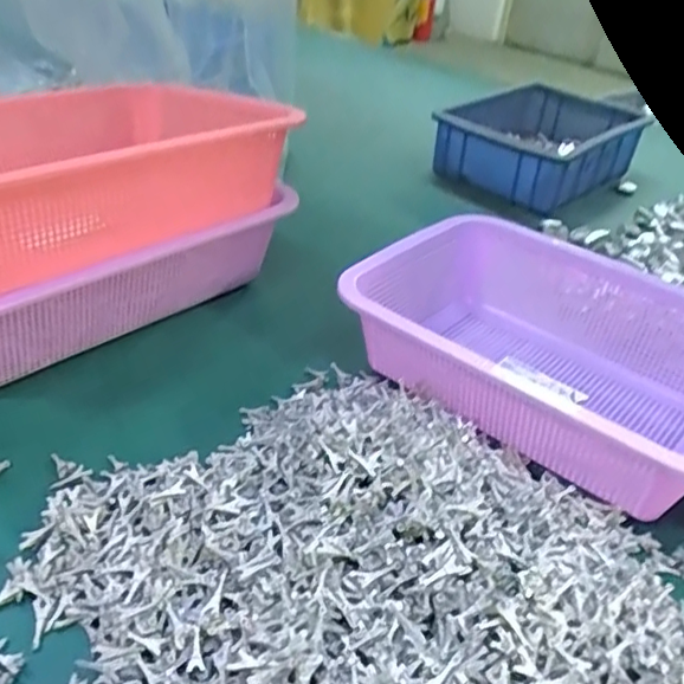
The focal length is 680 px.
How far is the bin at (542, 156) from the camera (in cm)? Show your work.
Edge pixels: (432, 114), (630, 165)
Physical span ≈ 25.3 cm
Apparent span = sqrt((630 - 432)^2 + (165 - 114)^2) = 204 px
Distance = focal length * physical span / apparent span = 680 * 25.3 / 204 = 84.3 cm
